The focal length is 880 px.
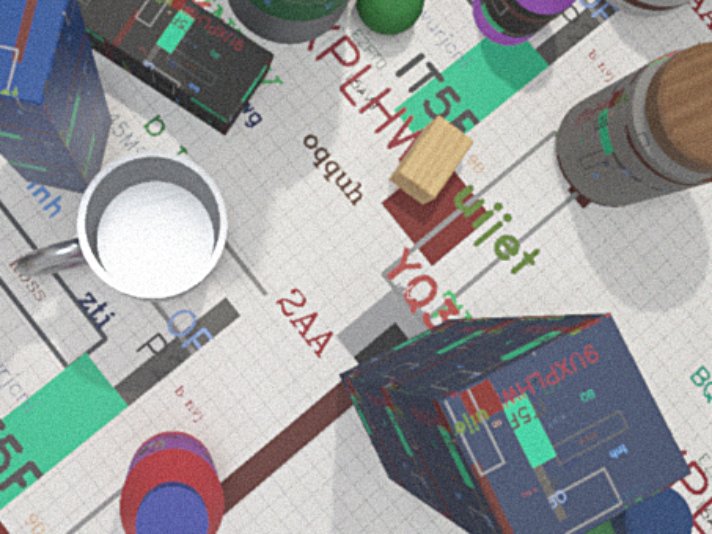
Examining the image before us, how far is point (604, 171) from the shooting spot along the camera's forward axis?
19.57 inches

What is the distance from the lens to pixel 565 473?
329mm

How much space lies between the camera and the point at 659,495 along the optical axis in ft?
1.293

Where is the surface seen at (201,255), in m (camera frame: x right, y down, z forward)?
(-0.087, -0.007, 0.493)

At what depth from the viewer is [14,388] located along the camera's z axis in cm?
47.0

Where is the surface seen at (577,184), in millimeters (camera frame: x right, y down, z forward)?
(128, -49, 531)

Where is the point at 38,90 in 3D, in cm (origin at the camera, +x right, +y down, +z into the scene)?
(-10.7, -5.9, 28.4)

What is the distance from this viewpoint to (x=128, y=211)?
0.486 m

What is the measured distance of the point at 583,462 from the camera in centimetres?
33.1

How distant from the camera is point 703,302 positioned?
55.7cm

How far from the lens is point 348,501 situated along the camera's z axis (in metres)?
0.504

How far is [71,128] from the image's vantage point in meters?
0.355
